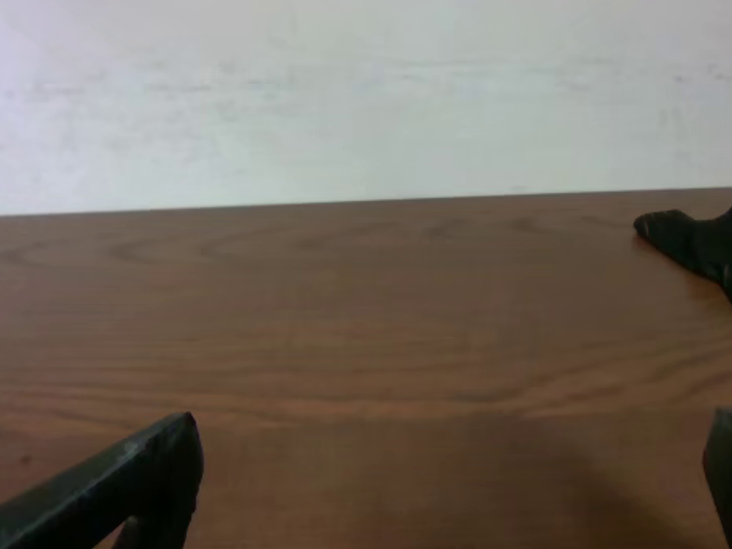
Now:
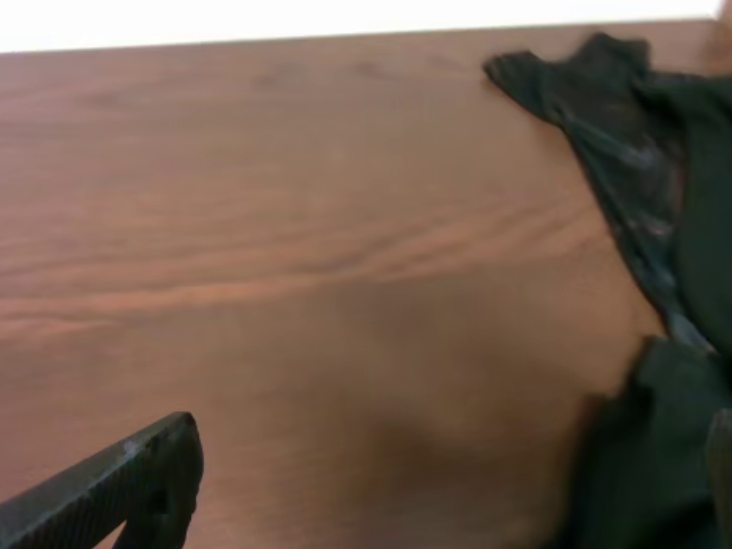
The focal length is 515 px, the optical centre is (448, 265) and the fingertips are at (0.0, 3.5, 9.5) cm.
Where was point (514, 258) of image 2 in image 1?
[675, 406]
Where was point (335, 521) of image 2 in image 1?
out of view
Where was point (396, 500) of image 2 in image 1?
out of view
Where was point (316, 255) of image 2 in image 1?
[476, 385]
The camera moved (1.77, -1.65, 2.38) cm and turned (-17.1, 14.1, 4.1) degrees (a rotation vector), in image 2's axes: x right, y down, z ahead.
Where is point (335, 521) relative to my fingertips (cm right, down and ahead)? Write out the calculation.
Same point in image 1: out of view, so can't triangulate
Depth by eye ≈ 22.3 cm
Right of the camera = (x - centre x) * depth / focal length = (335 - 448) * 22.3 / 515 = -4.9 cm
Down from the camera = (y - centre y) * depth / focal length = (521 - 265) * 22.3 / 515 = 11.1 cm
Offset = (right, down, depth) - fingertips = (-4.9, 11.1, 22.3) - (0.0, 3.5, 9.5) = (-4.9, 7.6, 12.8) cm
Between the fingers? no
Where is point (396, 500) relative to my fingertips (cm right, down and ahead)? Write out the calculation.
Same point in image 1: out of view, so can't triangulate
Depth by eye ≈ 23.1 cm
Right of the camera = (x - centre x) * depth / focal length = (396 - 448) * 23.1 / 515 = -2.3 cm
Down from the camera = (y - centre y) * depth / focal length = (500 - 265) * 23.1 / 515 = 10.5 cm
Offset = (right, down, depth) - fingertips = (-2.3, 10.5, 23.1) - (0.0, 3.5, 9.5) = (-2.3, 7.0, 13.6) cm
Between the fingers? no
